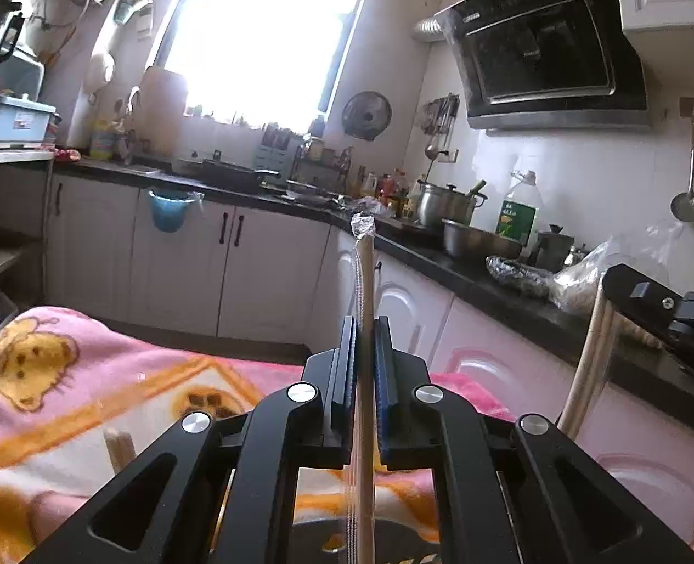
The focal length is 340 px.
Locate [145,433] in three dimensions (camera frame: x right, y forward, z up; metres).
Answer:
(-0.215, 0.290, -0.167)

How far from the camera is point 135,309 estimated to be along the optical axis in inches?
49.23

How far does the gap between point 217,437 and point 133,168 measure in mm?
1566

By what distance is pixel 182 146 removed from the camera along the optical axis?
62.16 inches

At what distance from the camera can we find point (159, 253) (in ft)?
3.975

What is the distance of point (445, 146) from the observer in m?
1.646

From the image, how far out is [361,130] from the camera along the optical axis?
185.0 cm

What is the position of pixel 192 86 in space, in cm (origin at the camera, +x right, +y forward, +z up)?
(-90.4, 154.8, 107.9)

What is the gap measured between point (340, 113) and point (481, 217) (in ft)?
3.401

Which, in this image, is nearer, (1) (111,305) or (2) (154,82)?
(1) (111,305)

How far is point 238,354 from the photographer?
1383mm

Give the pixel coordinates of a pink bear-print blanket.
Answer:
(52, 392)

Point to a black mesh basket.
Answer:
(316, 553)

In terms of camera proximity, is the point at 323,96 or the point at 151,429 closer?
the point at 151,429

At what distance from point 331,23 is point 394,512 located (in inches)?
91.20

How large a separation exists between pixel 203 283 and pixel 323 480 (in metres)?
1.183

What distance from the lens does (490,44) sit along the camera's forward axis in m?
1.017

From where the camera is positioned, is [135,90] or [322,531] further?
[135,90]

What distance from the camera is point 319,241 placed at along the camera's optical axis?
1438 mm
